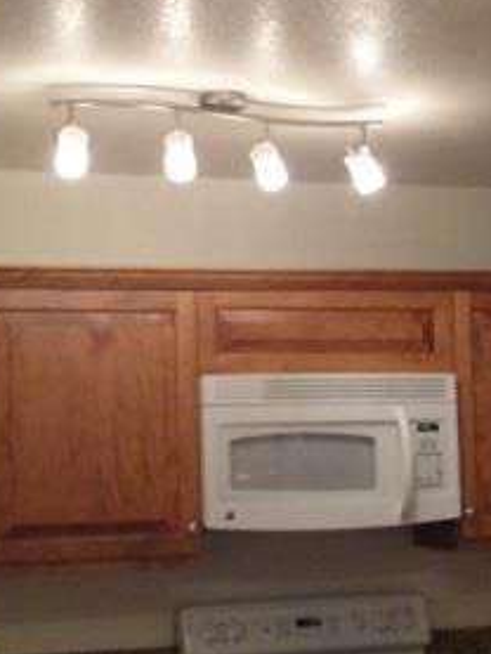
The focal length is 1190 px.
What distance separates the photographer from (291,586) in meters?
3.59

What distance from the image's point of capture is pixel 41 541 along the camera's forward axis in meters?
3.12

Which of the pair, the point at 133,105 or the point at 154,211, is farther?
the point at 154,211

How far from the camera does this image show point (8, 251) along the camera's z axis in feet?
11.3

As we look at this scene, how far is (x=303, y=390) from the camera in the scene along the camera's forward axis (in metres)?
3.31

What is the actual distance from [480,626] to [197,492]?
1.12 meters

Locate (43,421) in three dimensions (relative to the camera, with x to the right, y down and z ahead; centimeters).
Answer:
(-53, 25, 316)

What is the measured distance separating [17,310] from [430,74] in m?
1.26

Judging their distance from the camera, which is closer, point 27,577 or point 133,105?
point 133,105

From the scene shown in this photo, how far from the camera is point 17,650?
11.1ft

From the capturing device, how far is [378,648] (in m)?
3.57

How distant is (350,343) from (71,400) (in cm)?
82

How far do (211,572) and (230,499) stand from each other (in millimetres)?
420

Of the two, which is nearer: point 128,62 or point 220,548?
point 128,62

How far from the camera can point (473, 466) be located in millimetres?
3419

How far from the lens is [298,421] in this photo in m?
3.28

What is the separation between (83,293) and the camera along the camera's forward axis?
3230 millimetres

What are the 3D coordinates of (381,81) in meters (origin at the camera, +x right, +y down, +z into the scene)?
(0.31, -0.55, 2.70)

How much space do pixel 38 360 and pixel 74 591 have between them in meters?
0.72

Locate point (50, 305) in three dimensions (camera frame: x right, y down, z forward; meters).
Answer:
(-0.52, -0.06, 3.20)

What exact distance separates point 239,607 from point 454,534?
664 mm
